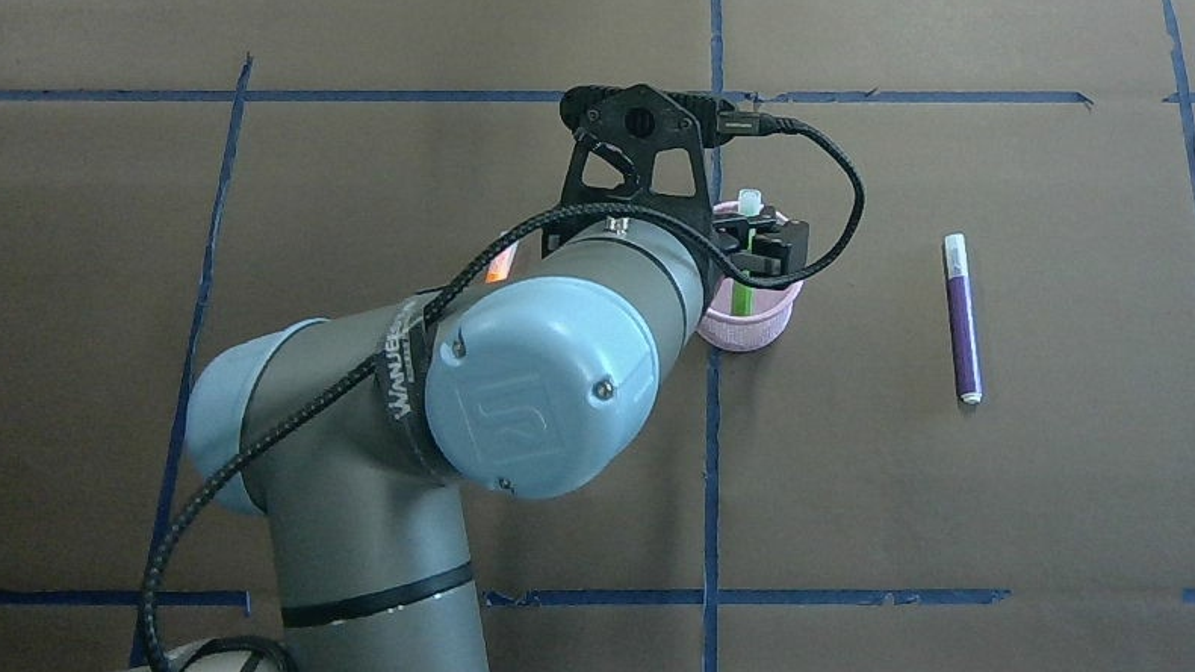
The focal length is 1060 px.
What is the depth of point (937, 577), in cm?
76.3
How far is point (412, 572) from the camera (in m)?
0.41
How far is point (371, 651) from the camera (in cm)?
41.4
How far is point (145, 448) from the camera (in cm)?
79.0
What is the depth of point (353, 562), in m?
0.41
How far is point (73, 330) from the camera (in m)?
0.82
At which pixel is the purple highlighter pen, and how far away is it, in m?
(956, 247), 0.852 m
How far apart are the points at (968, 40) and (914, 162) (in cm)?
12.7
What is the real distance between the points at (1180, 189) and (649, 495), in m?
0.49
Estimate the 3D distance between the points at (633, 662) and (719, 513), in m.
0.12
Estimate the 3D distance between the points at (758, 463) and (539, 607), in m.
0.19
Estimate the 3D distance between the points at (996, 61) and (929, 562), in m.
0.42
